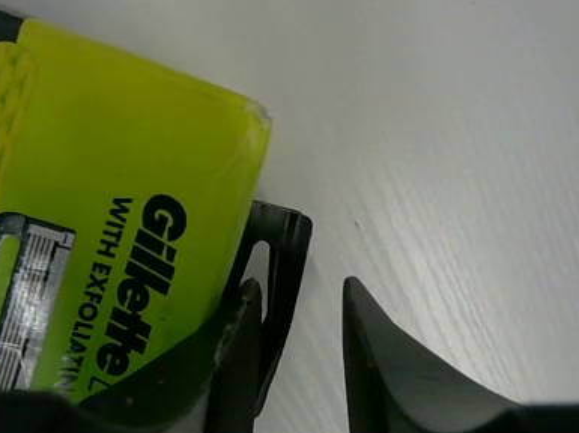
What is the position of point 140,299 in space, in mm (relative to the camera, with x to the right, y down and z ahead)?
(-30, 17, 118)

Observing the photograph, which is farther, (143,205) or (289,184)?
(289,184)

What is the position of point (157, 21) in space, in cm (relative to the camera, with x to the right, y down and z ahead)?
(-3.3, -4.9, 14.7)

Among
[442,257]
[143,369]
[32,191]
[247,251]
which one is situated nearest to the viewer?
[143,369]

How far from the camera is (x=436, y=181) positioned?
0.540ft

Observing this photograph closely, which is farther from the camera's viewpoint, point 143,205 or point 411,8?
point 411,8

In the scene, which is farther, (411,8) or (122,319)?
(411,8)

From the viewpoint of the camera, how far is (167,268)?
0.118 meters

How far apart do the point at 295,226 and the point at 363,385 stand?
0.060 metres

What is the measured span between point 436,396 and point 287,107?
97 mm

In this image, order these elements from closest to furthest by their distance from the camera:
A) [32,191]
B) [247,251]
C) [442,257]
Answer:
1. [32,191]
2. [247,251]
3. [442,257]

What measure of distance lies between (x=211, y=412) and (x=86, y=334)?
0.052 meters

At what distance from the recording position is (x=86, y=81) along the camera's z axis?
0.113m

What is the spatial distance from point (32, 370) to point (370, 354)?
0.222 feet

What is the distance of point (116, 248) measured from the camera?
0.116 m

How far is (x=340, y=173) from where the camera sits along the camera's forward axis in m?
0.160

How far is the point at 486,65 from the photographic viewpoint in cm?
16.2

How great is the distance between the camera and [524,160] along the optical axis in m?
0.168

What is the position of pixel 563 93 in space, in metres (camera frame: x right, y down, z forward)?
(0.079, -0.035, 0.167)

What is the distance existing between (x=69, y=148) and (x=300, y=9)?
0.072 meters

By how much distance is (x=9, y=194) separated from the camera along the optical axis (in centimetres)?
11.3

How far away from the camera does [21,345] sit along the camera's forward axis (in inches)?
4.52
